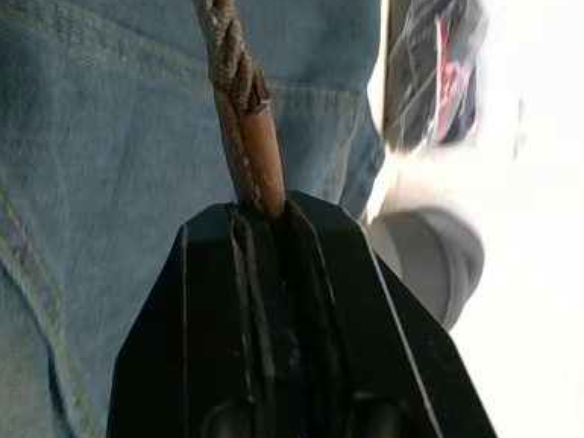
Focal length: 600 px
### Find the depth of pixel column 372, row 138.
Pixel column 372, row 138 sits about 438 millimetres away.

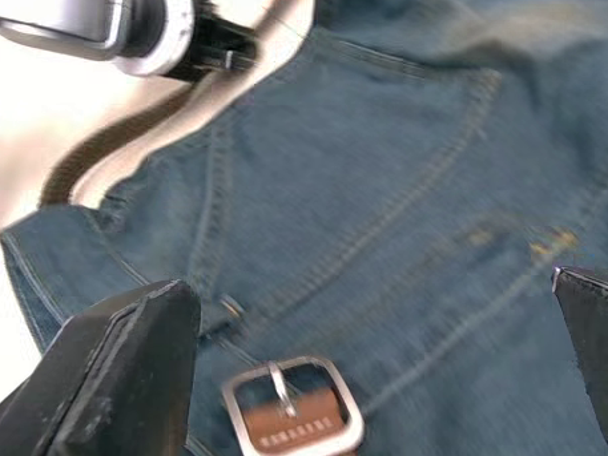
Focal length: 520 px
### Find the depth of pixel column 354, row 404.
Pixel column 354, row 404 sits about 184 millimetres away.

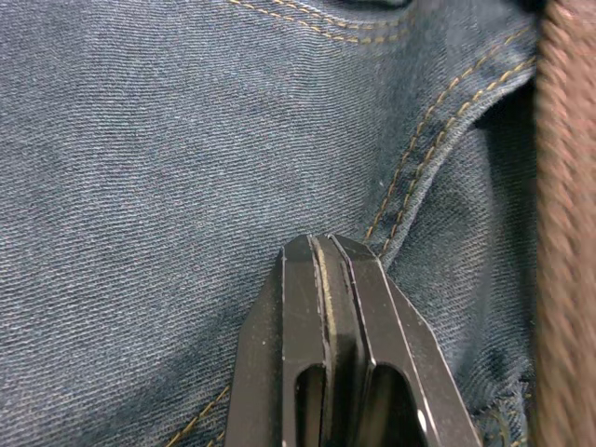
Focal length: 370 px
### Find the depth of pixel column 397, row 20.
Pixel column 397, row 20 sits about 126 millimetres away.

